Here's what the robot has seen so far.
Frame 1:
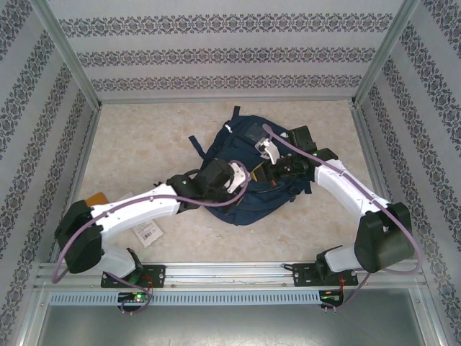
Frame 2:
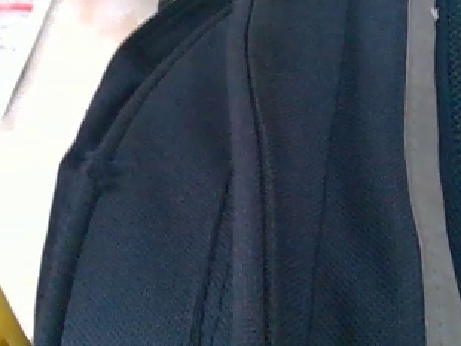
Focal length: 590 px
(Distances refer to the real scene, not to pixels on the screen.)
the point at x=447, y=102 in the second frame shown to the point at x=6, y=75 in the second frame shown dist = 0.342 m.
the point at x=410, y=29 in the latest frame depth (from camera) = 0.179 m.
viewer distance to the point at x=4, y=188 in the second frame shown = 0.391 m.
